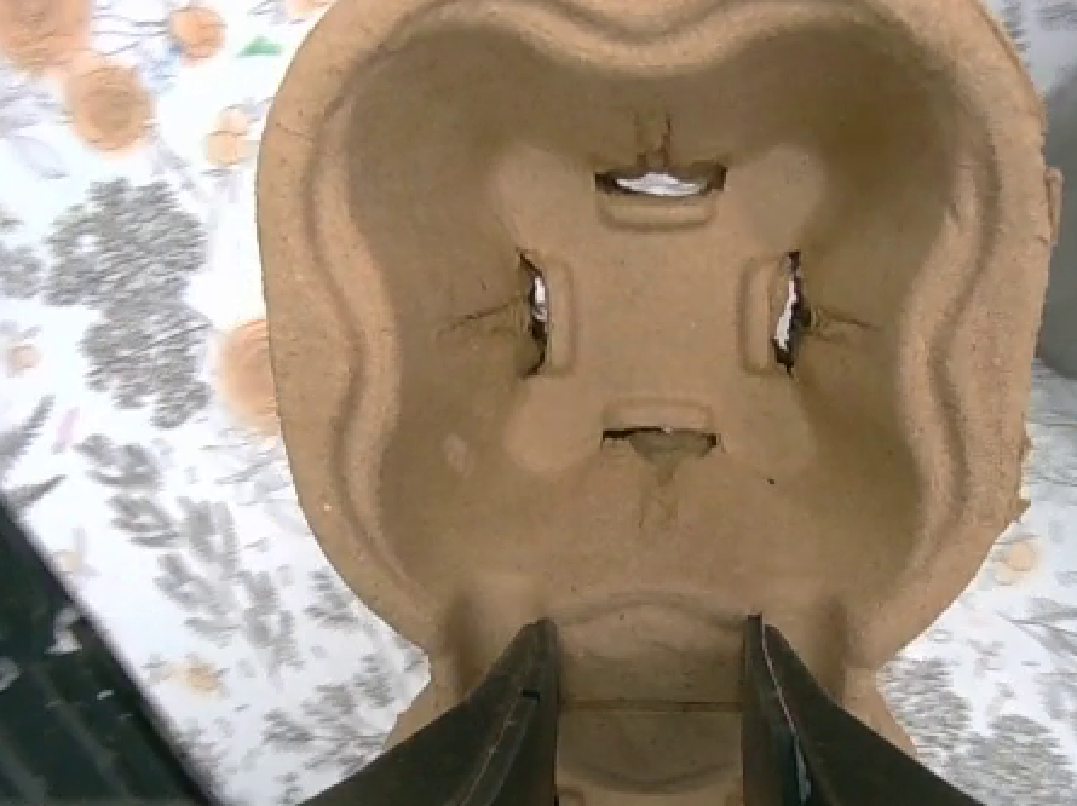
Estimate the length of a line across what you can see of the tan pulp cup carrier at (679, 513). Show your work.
Physical span ≈ 10.2 cm
Opposite edges: (306, 513), (1017, 513)
Span in pixels = 1017 - 306 = 711 px
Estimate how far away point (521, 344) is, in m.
0.18
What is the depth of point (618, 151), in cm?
15.4
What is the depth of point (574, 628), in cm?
14.8
